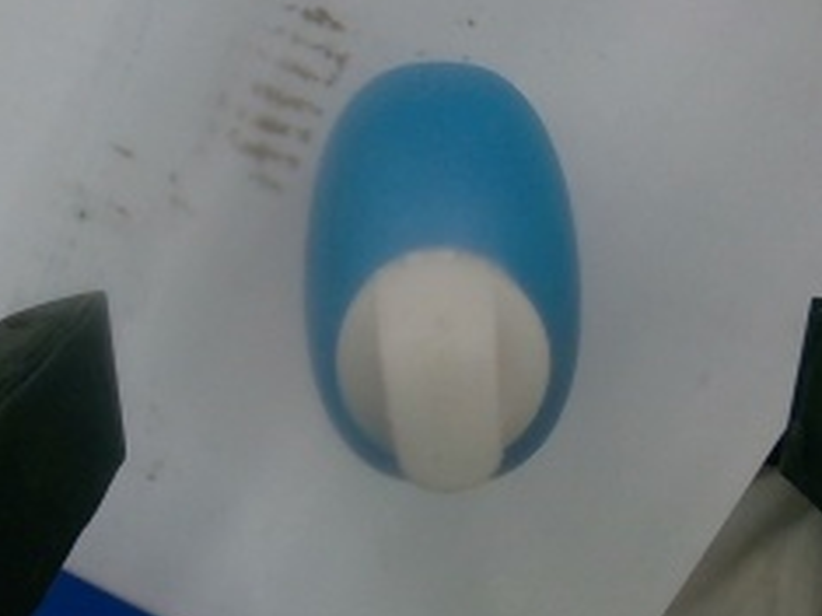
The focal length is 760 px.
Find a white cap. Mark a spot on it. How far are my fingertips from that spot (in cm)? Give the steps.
Where the fingertips would meet: pixel (439, 324), depth ≈ 11.4 cm
White cap: pixel (442, 341), depth ≈ 11.0 cm
Ahead = object depth - fingertip depth = 11.0 - 11.4 = -0.4 cm
Right of the fingertips ≈ 0.0 cm
Down from the fingertips ≈ 0.2 cm
Total distance = √(ahead² + right² + down²) = √((-0.4)² + 0.0² + 0.2²) = 0.4 cm
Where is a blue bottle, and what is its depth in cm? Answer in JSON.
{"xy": [442, 267], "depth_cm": 11.7}
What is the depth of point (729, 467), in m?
0.308
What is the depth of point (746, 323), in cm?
29.8
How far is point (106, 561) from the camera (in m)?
0.336
